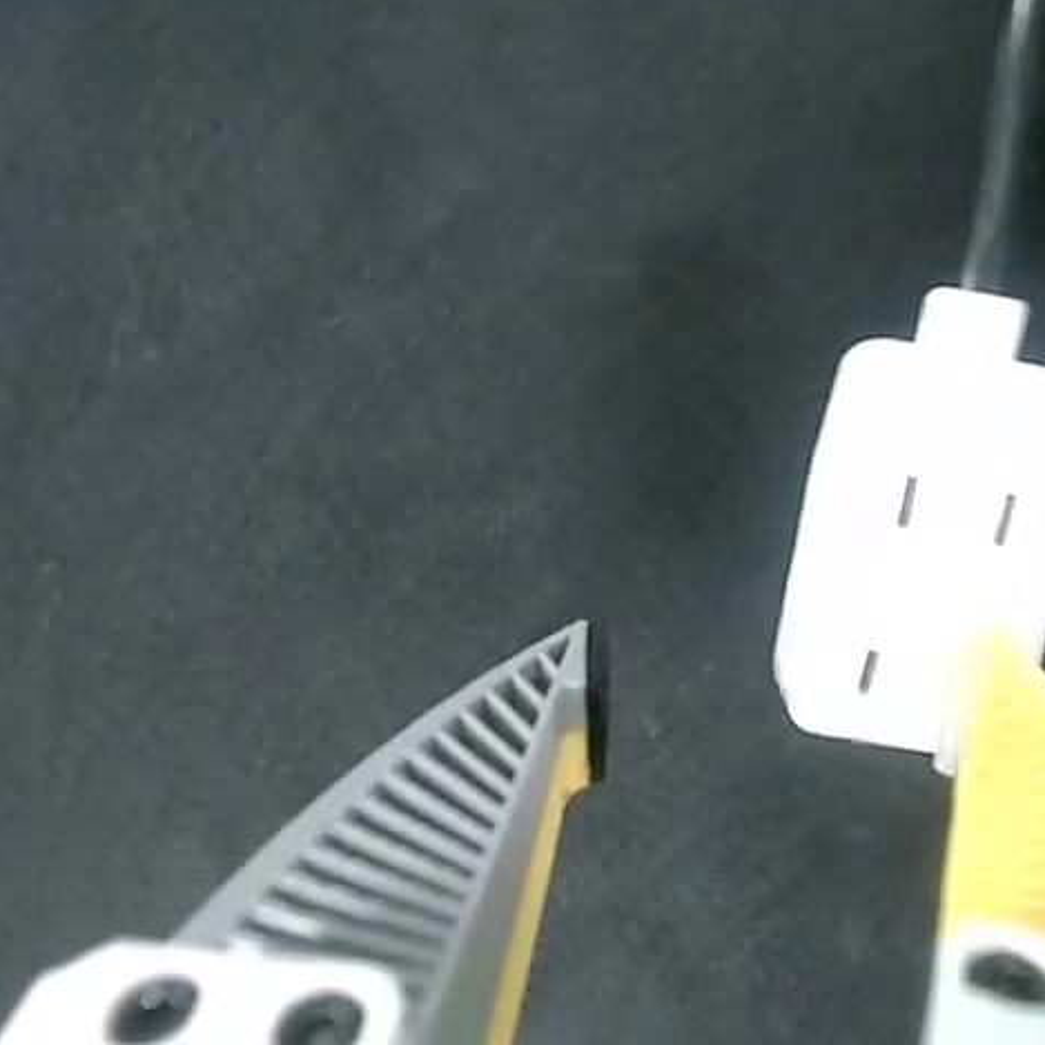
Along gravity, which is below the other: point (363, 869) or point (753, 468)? Point (753, 468).
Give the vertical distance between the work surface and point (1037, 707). Approximately 39mm.
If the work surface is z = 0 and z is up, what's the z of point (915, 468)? Approximately 22mm.
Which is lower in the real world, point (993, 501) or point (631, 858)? Point (631, 858).
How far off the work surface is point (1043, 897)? Approximately 63mm.
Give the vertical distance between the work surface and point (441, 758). Approximately 48mm.
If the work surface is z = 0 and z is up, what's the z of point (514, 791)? Approximately 51mm.
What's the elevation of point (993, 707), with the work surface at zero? Approximately 37mm.
